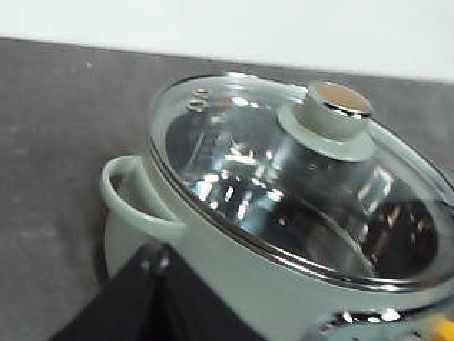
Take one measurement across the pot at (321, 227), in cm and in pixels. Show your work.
Physical span ≈ 21.0 cm
Edge pixels: (149, 139), (451, 292)
Span in pixels = √((451 − 149)² + (292 − 139)²) = 339 px
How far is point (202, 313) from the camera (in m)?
0.098
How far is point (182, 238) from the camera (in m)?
0.394
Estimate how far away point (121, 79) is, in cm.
79.5
